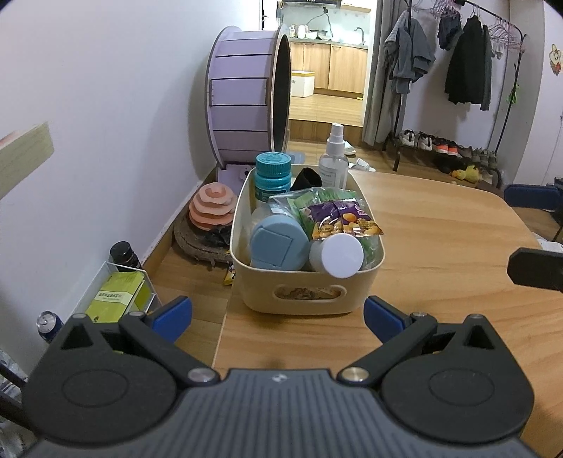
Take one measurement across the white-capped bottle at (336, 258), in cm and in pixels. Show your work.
Actual size ≈ 3.1 cm
Edges: (336, 234), (336, 277)
Apparent size = 277 − 234 = 43 px
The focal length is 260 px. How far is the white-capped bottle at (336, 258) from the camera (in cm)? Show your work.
Distance from the camera = focal length × actual size ÷ apparent size = 260 × 3.1 ÷ 43 = 18.7 cm
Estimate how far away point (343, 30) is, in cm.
280.9
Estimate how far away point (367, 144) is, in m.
2.006
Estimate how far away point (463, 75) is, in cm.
116.5
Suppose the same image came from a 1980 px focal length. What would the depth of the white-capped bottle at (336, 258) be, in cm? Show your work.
Distance from the camera = focal length × actual size ÷ apparent size = 1980 × 3.1 ÷ 43 = 142.7 cm
